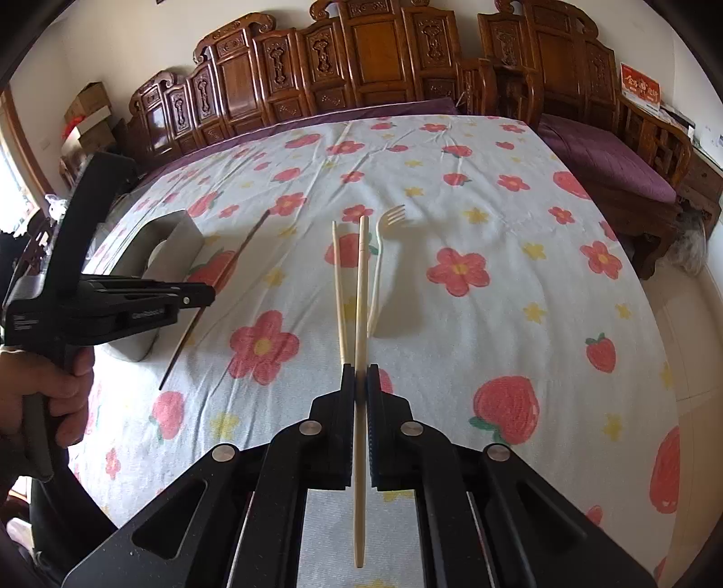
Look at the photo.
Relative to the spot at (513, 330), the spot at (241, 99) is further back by 83.7 cm.
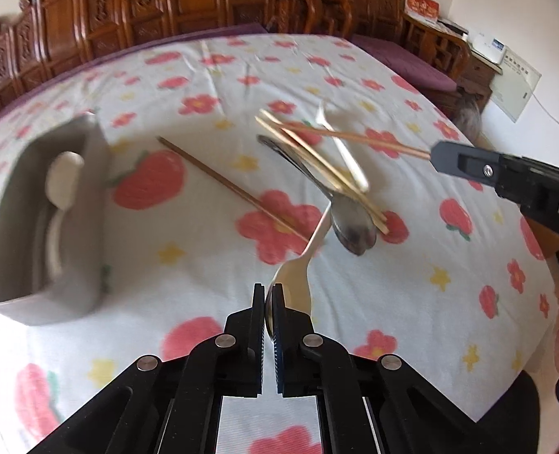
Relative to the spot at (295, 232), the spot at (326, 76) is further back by 17.2 cm.
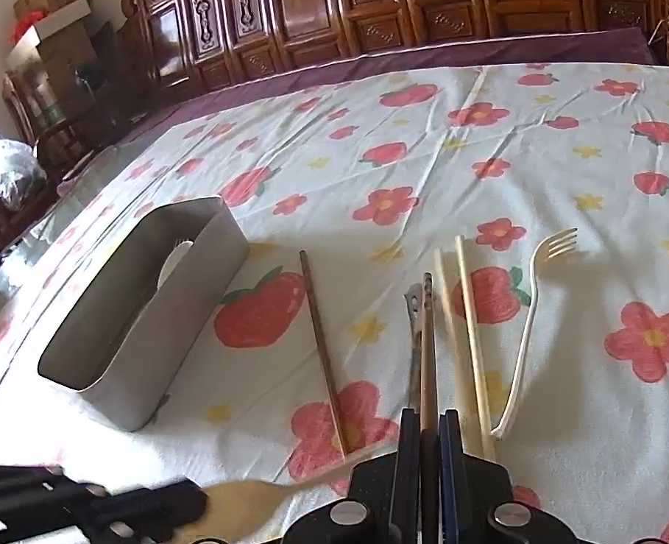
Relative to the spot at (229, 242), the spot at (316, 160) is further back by 12.2 cm.
